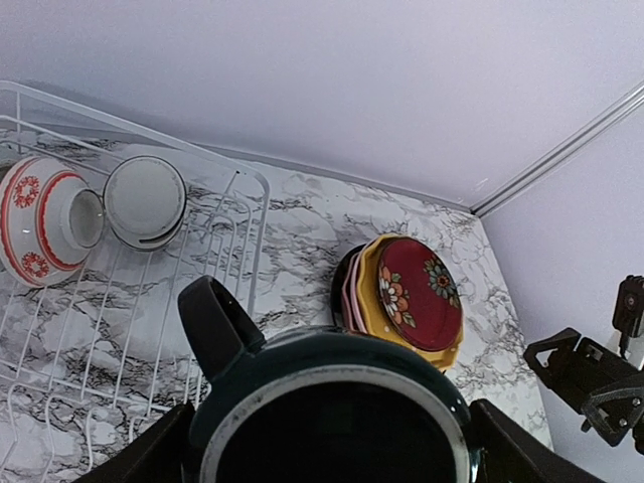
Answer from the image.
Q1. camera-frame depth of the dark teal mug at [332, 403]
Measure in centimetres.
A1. Approx. 7.4 cm

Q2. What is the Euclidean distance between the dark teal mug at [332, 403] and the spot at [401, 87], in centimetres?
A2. Approx. 46.9 cm

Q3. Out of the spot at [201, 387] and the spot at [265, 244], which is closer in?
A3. The spot at [201, 387]

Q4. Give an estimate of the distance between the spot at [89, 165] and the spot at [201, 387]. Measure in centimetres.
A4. Approx. 28.5 cm

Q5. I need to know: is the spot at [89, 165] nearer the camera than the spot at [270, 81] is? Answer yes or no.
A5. Yes

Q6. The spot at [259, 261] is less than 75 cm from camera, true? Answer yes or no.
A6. Yes

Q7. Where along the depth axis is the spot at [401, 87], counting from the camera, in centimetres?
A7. Approx. 44.5 cm

